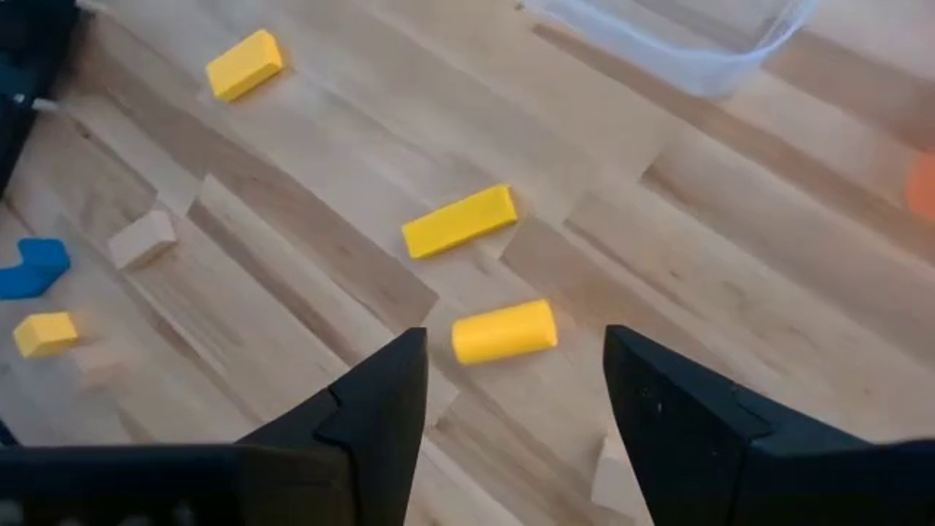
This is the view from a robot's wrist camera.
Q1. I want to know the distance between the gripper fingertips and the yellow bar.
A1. 8.2 inches

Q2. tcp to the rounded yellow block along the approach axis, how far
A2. 6.4 inches

